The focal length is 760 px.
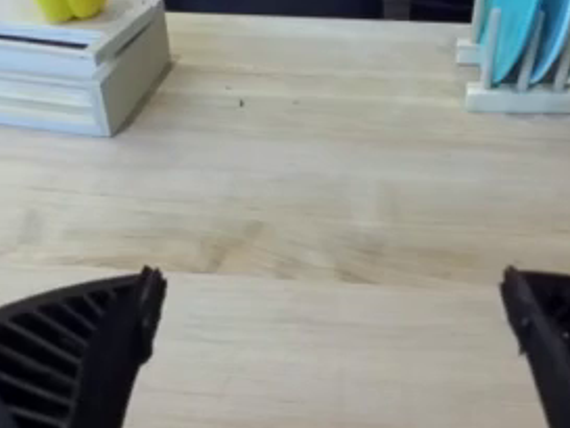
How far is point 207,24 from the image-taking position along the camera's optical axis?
0.62m

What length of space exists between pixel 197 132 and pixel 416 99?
158 mm

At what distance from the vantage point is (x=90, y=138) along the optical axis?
49.8 centimetres

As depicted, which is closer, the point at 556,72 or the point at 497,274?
the point at 497,274

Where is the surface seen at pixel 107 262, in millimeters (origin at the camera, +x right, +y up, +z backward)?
(-94, -26, -412)

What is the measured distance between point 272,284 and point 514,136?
21.2 centimetres

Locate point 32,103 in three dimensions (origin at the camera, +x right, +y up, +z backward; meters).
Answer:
(-0.168, 0.074, -0.520)

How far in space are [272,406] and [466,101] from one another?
29.0cm

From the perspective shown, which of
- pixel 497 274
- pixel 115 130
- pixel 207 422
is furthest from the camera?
pixel 115 130

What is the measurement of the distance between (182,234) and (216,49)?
0.21 m

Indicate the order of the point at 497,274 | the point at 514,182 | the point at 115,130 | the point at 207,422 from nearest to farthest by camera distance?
the point at 207,422
the point at 497,274
the point at 514,182
the point at 115,130

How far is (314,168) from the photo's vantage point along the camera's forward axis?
1.552ft

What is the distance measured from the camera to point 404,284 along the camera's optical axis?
1.304ft

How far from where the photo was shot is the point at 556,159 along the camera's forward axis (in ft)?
1.59

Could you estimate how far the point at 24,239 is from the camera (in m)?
0.43

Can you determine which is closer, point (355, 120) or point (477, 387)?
point (477, 387)

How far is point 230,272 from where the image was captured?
1.329 feet

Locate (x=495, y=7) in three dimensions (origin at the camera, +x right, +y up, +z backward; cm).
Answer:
(14.7, 14.4, -52.5)

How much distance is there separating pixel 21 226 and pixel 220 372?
6.15 inches

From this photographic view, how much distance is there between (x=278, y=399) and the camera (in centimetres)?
34.4

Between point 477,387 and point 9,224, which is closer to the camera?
point 477,387

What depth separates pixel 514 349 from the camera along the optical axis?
36.3 cm

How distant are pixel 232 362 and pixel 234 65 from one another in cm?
27.4
